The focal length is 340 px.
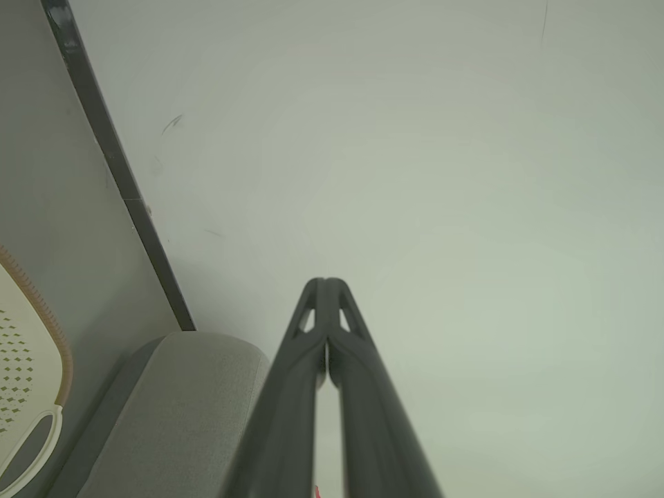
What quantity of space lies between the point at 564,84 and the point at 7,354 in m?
0.991

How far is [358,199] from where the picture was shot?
781 millimetres

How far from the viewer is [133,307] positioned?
848 mm

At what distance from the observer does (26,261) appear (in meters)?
0.552

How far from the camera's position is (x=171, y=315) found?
102.3cm

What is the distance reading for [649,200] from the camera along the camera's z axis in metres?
0.742

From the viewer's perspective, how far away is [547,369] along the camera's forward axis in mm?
1065

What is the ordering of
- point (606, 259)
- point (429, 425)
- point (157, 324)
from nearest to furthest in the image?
1. point (606, 259)
2. point (157, 324)
3. point (429, 425)

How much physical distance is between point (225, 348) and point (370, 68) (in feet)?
2.111

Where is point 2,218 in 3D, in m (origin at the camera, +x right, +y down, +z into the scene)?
(-0.518, -0.047, 0.510)

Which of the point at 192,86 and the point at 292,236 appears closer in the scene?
the point at 192,86

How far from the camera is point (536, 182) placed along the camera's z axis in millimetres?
736

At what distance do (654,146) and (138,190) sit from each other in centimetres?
113.3

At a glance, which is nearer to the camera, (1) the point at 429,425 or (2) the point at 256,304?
(2) the point at 256,304

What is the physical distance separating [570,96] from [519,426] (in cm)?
114.4

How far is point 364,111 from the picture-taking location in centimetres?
67.6

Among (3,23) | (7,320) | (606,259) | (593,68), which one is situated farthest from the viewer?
(606,259)

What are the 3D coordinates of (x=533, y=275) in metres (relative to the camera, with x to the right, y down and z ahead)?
(0.518, 0.069, 0.869)

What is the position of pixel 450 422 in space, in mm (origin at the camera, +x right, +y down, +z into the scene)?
(432, 635, 1243)

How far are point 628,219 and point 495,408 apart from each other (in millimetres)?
758

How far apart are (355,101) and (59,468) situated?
829 millimetres

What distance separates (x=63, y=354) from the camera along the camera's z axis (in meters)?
0.424
